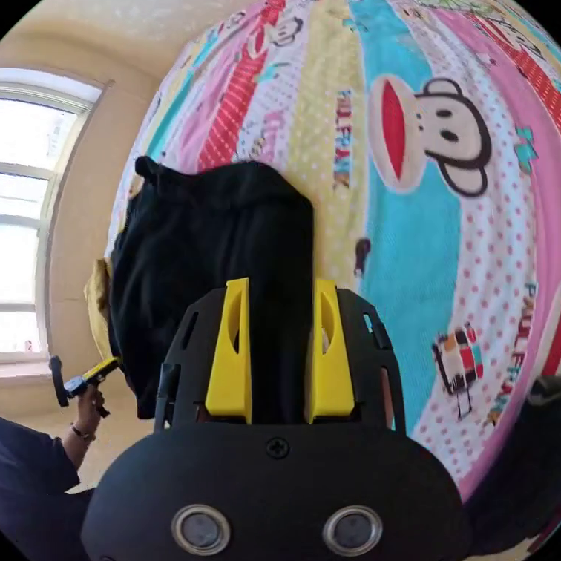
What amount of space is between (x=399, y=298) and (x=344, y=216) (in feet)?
0.38

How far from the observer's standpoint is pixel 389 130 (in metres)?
0.21

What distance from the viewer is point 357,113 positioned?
0.23m

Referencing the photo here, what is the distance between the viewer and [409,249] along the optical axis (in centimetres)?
20.3

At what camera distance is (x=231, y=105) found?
0.37 meters

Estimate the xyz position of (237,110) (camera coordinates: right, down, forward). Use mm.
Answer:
(-88, -363, 356)

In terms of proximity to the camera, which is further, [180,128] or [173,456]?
[180,128]

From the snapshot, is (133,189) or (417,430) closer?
(417,430)

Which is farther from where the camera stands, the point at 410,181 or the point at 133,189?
the point at 133,189

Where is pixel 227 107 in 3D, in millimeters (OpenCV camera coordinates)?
(-119, -400, 378)

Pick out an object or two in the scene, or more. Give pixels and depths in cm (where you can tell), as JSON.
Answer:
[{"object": "black long sleeve", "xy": [218, 258]}, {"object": "cartoon-print sheet", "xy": [440, 221], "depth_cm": 18.6}]

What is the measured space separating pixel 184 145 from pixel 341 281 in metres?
0.53

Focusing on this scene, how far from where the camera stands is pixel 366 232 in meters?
0.23

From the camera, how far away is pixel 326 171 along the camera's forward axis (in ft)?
0.84

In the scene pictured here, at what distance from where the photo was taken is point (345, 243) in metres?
0.24

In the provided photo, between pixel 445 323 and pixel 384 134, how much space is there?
0.24 metres

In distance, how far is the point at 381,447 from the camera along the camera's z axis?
0.04 m

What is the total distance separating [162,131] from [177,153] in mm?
238
